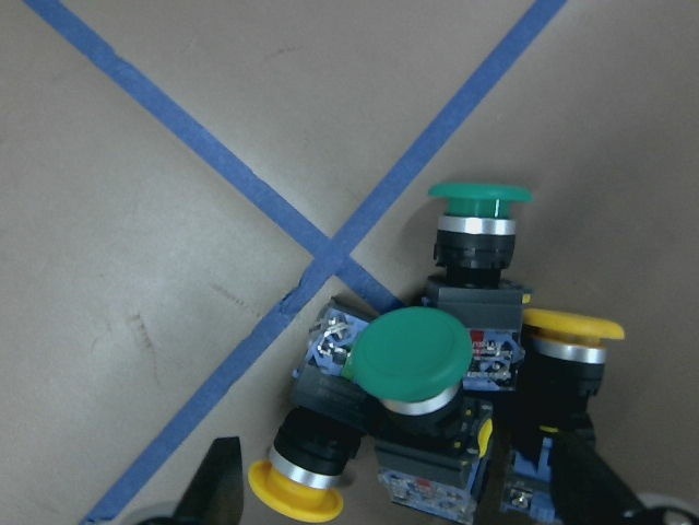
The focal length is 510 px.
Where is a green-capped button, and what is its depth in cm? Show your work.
Pixel: (411, 354)
Endpoints: (352, 354), (471, 354)
Size in pixels = 471 - 352 = 119 px
Actual size ≈ 3.8 cm
Distance from the camera = focal length * actual size / size in pixels = 510 * 3.8 / 119 = 16.3 cm
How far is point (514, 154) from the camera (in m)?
0.213
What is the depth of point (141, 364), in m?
0.213
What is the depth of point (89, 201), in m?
0.208
